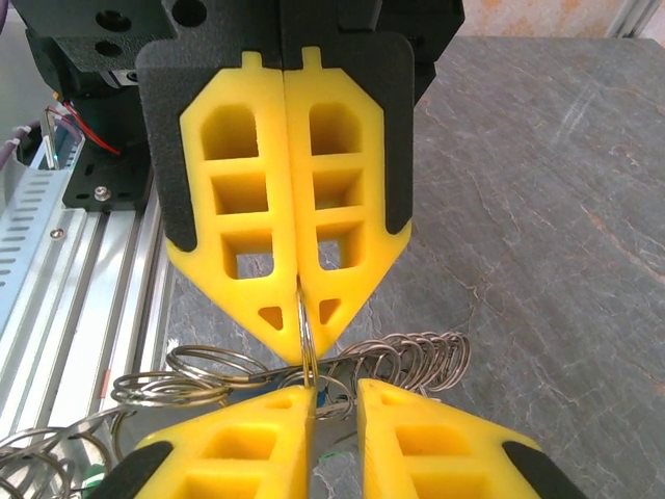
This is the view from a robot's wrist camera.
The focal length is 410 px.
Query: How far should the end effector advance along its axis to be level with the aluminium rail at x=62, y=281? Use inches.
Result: 7.9 inches
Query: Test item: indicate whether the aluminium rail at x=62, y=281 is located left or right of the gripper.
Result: left
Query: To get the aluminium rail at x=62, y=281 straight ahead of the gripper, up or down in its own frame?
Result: down
